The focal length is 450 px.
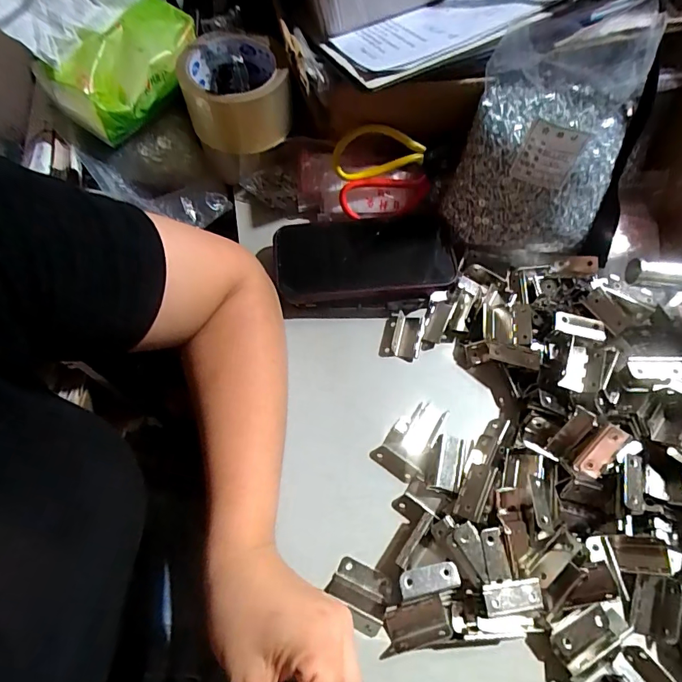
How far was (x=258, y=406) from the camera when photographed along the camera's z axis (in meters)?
0.32

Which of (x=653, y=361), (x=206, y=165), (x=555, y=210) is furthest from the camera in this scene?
(x=206, y=165)

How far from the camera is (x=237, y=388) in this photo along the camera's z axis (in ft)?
1.03

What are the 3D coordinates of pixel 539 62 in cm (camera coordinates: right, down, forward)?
(14.9, -21.0, 34.0)

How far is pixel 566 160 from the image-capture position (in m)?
0.34

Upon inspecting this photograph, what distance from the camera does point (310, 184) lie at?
1.472ft

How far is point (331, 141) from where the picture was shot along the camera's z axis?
439 millimetres

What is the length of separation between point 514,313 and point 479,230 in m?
0.08

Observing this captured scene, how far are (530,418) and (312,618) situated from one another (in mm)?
228

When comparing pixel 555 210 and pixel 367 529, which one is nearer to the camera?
pixel 367 529

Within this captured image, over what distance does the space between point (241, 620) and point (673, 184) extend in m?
0.50

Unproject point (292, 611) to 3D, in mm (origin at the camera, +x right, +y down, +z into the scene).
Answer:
(-27, 149, 248)

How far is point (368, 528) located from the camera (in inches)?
13.42

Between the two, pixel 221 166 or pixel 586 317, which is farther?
pixel 221 166

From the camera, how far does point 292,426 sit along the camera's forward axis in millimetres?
362

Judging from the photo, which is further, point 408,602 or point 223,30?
point 223,30

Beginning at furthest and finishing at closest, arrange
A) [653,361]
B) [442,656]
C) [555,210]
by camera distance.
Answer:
[555,210] → [653,361] → [442,656]

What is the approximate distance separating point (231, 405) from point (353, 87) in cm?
27.2

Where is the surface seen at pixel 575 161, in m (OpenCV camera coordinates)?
(0.177, -0.135, 0.341)

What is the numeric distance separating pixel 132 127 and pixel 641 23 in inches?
17.00

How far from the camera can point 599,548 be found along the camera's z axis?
0.32 m

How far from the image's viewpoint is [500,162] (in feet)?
1.19

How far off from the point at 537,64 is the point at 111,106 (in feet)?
1.15
